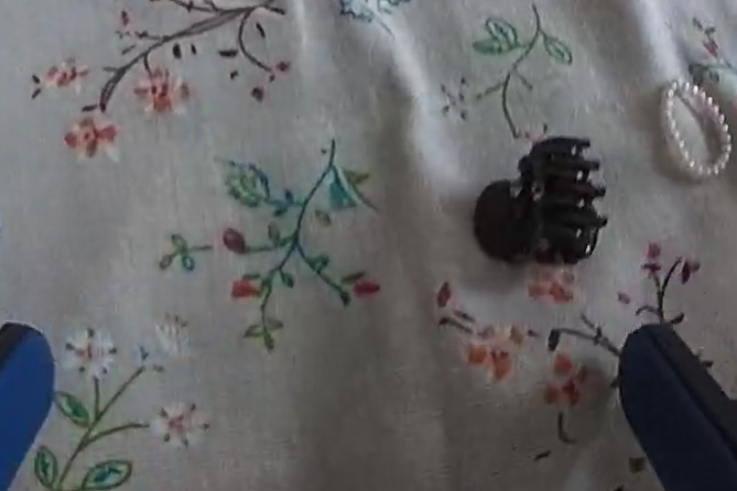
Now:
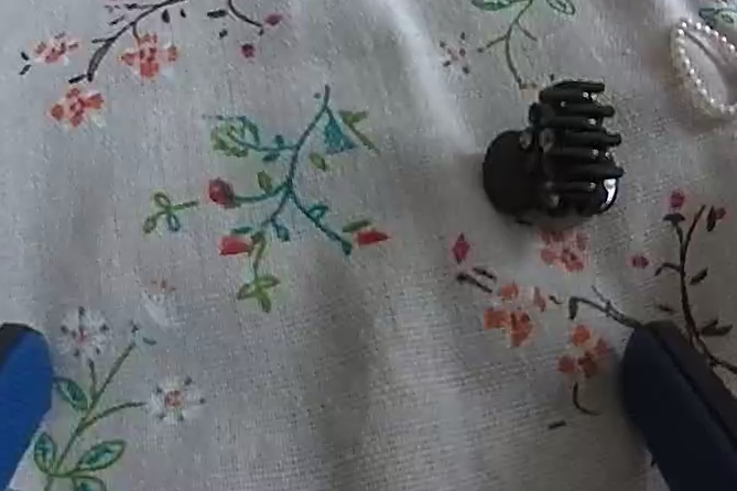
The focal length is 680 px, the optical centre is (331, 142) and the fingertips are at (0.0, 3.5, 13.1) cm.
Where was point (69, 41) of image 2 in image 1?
[80, 66]
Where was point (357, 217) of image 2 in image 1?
[355, 268]
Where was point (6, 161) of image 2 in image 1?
[21, 189]
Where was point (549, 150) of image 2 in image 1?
[538, 198]
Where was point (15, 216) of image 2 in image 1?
[32, 244]
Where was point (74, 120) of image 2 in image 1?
[88, 151]
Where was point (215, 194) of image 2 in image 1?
[228, 241]
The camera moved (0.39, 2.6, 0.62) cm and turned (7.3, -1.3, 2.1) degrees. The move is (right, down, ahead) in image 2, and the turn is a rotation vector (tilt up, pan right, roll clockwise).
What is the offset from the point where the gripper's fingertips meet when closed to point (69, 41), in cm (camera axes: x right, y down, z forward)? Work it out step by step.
Match in image 1: (80, 66)
Lens distortion: noticeable, but triangulation still works here
Corrected for the turn = (80, 66) rotated by (-7.3, 1.3, -2.1) degrees = (98, 162)
Parallax in y = 162 - 41 = 121 px
Pixels from centre = 162 - 142 = 20 px
Depth = (focal length * move down - pixels from centre * move ahead) / parallax = (680 * 2.6 - 20 * 0.62) / 121 = (1768 - 12.4) / 121 = 1755.6 / 121 = 14.5 cm
Right of the camera ~ -5.9 cm
Down from the camera ~ -2.3 cm
From the fingertips = (right, down, depth) - fingertips = (-5.9, -2.3, 14.5) - (0.0, 3.5, 13.1) = (-5.9, -5.8, 1.4) cm
Between the fingers? no
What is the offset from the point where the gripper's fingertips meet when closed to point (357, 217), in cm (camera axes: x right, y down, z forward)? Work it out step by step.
Match in image 1: (355, 268)
Lens distortion: small
Corrected for the turn = (355, 268) rotated by (-7.3, 1.3, -2.1) degrees = (378, 359)
Parallax in y = 359 - 217 = 142 px
Pixels from centre = 359 - 142 = 217 px
Depth = (focal length * move down - pixels from centre * move ahead) / parallax = (680 * 2.6 - 217 * 0.62) / 142 = (1768 - 134.54) / 142 = 1633.46 / 142 = 11.5 cm
Right of the camera = (x - centre x) * depth / focal length = (357 - 331) * 11.5 / 680 = 0.4 cm
Down from the camera = (y - centre y) * depth / focal length = (217 - 142) * 11.5 / 680 = 1.3 cm
From the fingertips = (right, down, depth) - fingertips = (0.4, 1.3, 11.5) - (0.0, 3.5, 13.1) = (0.4, -2.2, -1.6) cm
Between the fingers? no
